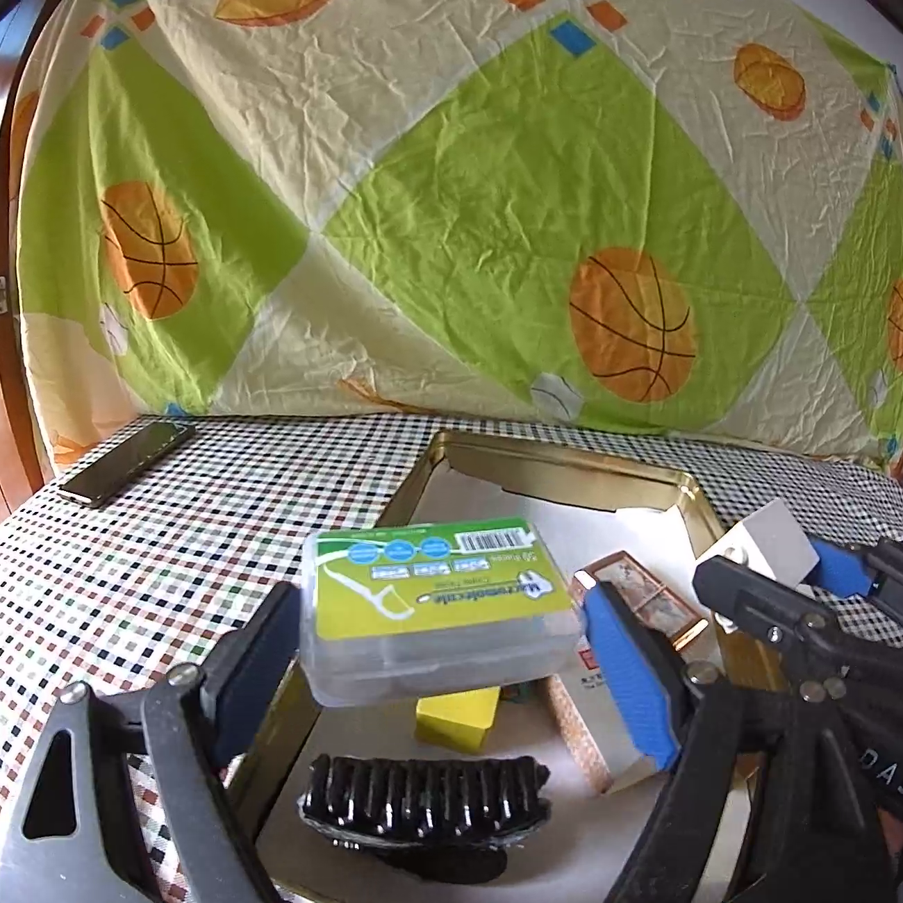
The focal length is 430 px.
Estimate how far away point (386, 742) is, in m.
0.146
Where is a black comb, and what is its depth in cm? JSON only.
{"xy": [428, 806], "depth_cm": 8.9}
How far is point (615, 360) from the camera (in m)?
0.394
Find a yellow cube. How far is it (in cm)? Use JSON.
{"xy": [456, 719], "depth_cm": 13.5}
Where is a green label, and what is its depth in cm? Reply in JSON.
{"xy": [435, 612], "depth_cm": 10.5}
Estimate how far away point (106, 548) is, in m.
0.233
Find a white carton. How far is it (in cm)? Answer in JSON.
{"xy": [615, 737], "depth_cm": 12.6}
